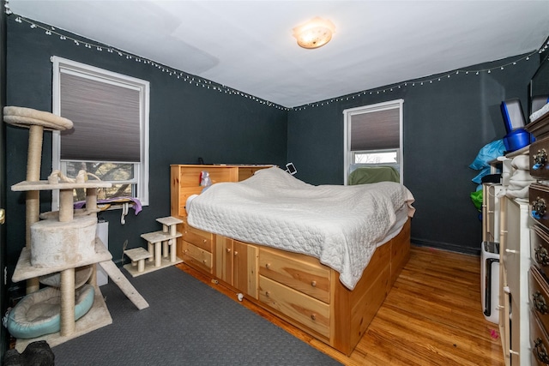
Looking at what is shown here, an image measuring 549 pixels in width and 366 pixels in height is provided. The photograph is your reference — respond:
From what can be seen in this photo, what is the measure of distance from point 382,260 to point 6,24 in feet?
12.1

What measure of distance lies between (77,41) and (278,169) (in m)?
2.60

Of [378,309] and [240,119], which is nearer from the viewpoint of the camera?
[378,309]

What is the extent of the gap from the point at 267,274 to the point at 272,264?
11 centimetres

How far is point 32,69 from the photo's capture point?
79.2 inches

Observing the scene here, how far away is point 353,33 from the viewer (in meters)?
2.17

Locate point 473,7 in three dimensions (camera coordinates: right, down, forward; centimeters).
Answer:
(161, -142, 184)

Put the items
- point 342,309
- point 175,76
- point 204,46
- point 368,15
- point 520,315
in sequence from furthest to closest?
point 175,76 → point 204,46 → point 368,15 → point 342,309 → point 520,315

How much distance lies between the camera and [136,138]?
2.66 m

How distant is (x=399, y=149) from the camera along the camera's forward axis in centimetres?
349

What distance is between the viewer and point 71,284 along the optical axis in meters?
1.44

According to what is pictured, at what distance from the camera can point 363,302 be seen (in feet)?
4.98

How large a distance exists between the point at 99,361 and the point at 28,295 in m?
0.87

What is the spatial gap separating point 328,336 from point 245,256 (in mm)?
809

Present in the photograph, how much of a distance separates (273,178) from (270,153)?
1.37 metres

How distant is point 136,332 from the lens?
1.51 meters

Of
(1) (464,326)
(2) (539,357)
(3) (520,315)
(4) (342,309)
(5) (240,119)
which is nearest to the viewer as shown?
(2) (539,357)

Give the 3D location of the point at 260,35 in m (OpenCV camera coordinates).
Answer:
(-0.14, -1.44, 2.22)

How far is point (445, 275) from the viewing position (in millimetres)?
2338

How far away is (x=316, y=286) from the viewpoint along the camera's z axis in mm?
1422

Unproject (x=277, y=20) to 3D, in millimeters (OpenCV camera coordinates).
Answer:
(26, -1427, 1990)

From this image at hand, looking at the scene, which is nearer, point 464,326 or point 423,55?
point 464,326

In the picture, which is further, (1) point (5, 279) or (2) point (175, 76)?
(2) point (175, 76)
